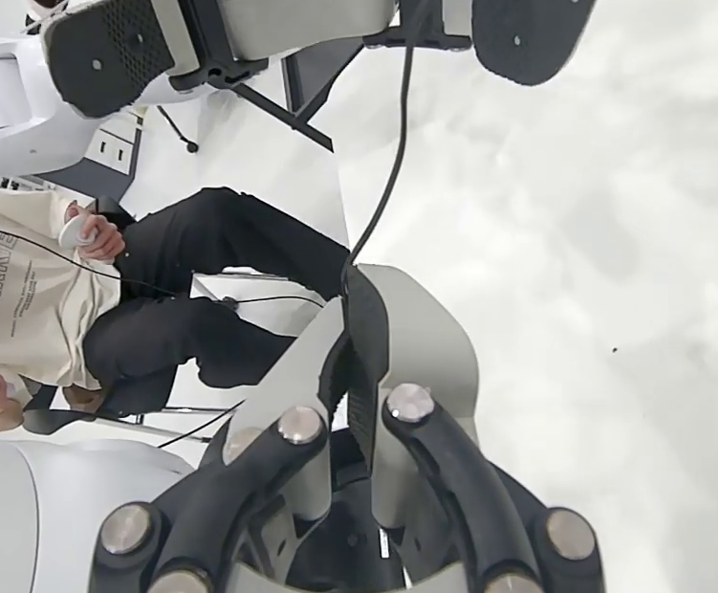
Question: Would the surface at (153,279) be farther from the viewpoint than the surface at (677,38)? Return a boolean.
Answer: True

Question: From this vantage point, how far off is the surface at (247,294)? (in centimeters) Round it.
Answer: 107 cm.

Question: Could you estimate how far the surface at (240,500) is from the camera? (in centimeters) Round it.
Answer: 7 cm.

